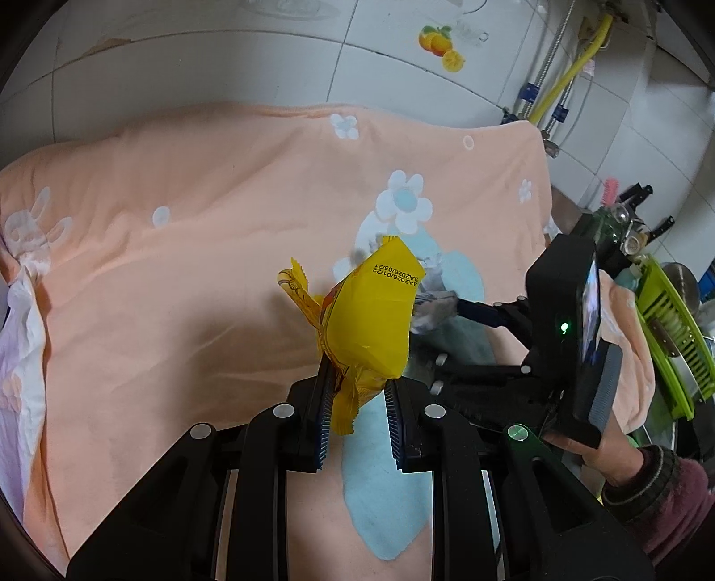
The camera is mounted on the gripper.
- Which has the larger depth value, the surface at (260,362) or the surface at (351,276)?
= surface at (260,362)
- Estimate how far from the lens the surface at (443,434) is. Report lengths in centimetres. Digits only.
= 6.5
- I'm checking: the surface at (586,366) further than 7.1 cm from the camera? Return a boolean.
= true
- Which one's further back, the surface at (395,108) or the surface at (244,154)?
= surface at (395,108)
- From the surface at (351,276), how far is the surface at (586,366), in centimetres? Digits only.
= 13.1
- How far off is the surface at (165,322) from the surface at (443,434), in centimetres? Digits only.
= 21.9
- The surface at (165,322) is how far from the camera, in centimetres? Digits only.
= 18.5
